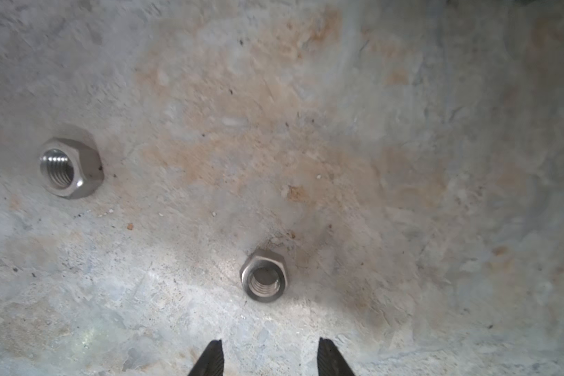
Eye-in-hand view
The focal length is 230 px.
1. Move the jaws to point at the stored silver nut at (69, 163): how far each way? Answer in a sentence.
Move 9.3 cm left and 6.0 cm up.
2. How far should I advance the hand so its fingertips are level with the stored silver nut at (69, 163)? Tell me briefly.
5.0 cm.
